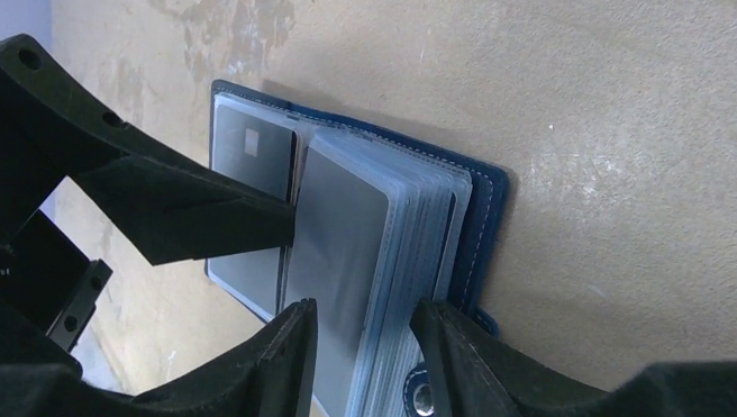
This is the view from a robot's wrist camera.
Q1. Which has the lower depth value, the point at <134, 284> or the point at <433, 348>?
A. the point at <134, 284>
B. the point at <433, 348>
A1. B

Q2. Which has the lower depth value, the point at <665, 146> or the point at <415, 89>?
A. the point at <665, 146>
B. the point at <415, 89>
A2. A

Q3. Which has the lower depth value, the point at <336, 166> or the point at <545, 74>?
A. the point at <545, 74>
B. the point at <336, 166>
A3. A

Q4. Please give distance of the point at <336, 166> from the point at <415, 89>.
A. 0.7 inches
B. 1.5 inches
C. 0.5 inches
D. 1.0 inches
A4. B

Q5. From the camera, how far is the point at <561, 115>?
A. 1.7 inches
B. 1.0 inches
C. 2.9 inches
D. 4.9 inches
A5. D

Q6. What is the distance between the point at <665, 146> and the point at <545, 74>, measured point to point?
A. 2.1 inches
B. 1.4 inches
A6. B

